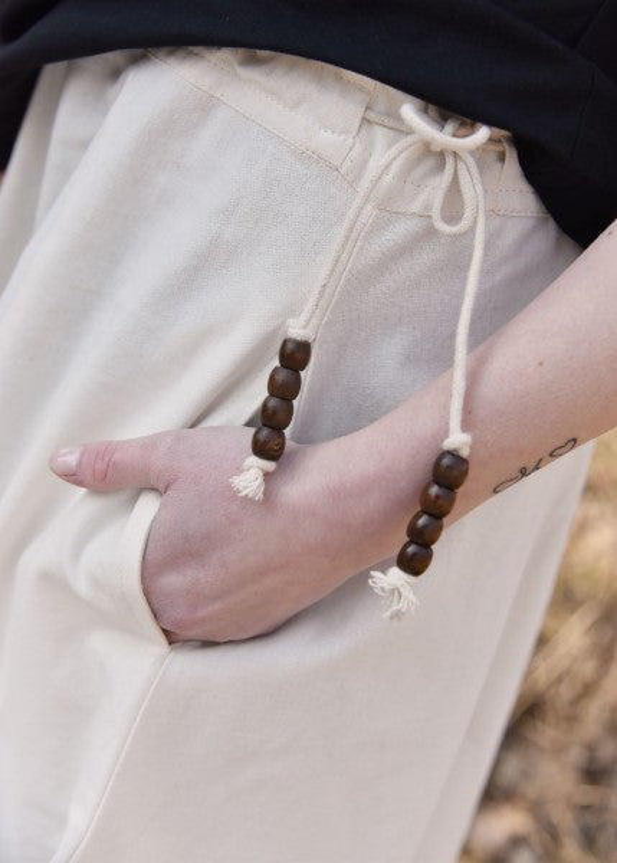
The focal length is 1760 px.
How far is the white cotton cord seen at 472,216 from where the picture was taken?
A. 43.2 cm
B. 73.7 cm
B

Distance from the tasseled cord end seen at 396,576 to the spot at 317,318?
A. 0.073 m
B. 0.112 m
B

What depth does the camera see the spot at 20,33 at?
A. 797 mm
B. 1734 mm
A

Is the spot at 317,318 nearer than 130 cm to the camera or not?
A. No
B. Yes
B

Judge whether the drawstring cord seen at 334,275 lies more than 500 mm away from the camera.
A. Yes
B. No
A

